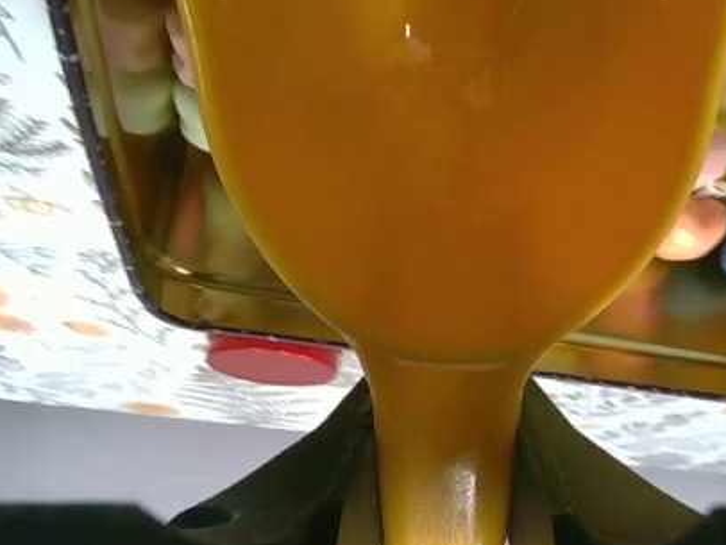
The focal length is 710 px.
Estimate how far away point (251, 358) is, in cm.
32.1
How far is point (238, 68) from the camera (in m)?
0.08
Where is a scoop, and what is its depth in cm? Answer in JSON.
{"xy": [462, 125], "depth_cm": 8.4}
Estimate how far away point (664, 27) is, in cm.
7.8
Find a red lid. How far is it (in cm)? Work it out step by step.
Pixel: (251, 358)
Edges: (208, 354), (337, 369)
Span in the image = √((337 - 208)² + (369 - 354)²) = 130 px
Actual span ≈ 5.9 cm
Distance from the camera = focal length · actual span / span in the image = 710 · 5.9 / 130 = 32.2 cm
